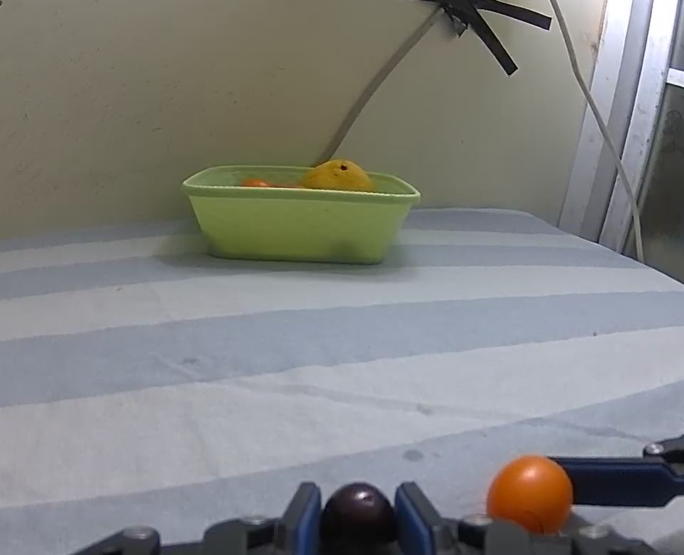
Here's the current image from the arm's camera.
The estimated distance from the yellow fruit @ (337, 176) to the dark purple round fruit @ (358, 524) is 357 mm.
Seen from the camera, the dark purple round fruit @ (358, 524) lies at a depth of 134 mm.
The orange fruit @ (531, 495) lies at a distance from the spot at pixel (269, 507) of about 86 mm.
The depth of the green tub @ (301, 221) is 365 mm.
